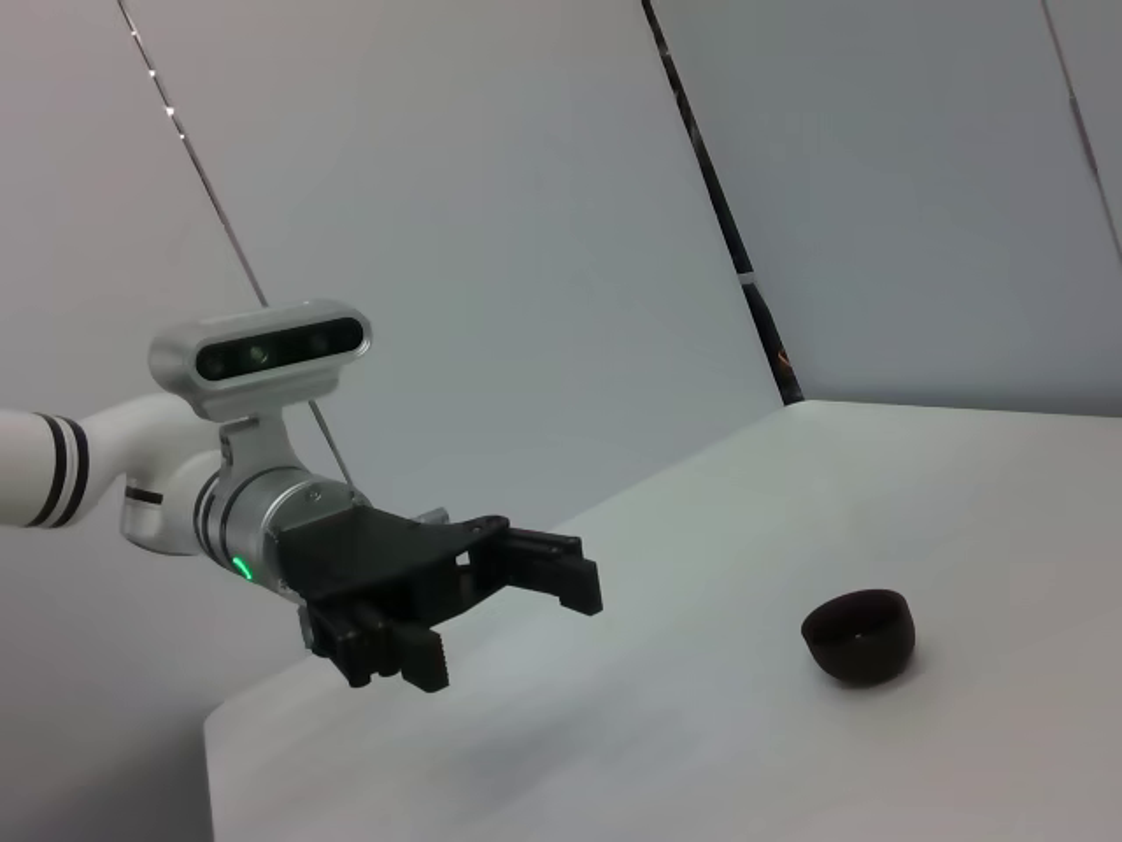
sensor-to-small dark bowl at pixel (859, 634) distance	513 mm
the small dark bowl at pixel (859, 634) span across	50 mm
